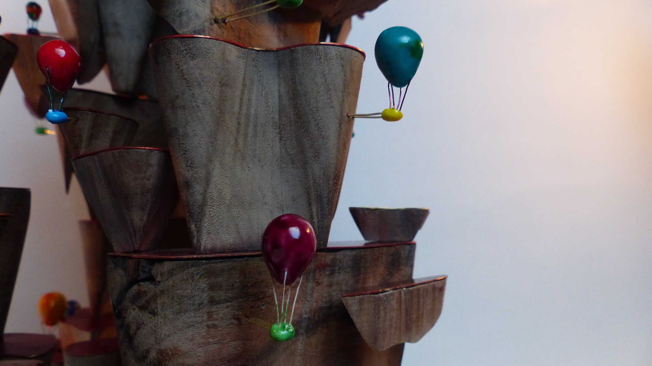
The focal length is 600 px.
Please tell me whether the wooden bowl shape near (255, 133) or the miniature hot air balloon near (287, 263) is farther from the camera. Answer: The wooden bowl shape
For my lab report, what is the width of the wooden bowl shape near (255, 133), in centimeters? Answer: Approx. 10.3 centimeters
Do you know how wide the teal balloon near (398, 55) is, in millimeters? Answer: Approx. 26 millimeters
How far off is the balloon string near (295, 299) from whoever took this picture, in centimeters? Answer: Approx. 31.4 centimeters
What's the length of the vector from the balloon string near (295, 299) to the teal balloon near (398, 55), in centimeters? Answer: Approx. 14.1 centimeters
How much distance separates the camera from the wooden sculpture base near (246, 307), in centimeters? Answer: Approx. 30.1 centimeters
